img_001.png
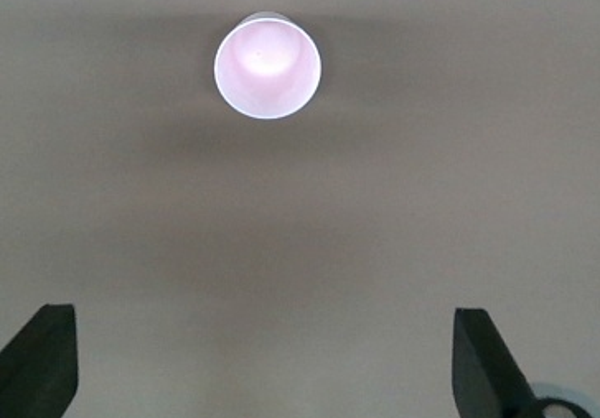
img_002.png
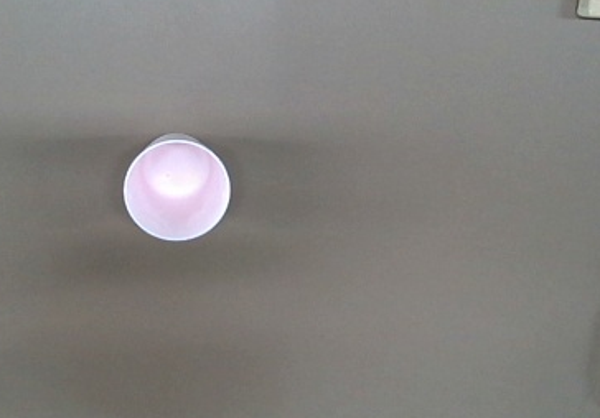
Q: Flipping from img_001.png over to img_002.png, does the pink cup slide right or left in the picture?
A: left
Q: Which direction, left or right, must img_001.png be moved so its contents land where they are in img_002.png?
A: left
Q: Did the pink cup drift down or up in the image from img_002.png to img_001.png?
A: up
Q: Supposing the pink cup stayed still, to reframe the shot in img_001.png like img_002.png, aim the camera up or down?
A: up
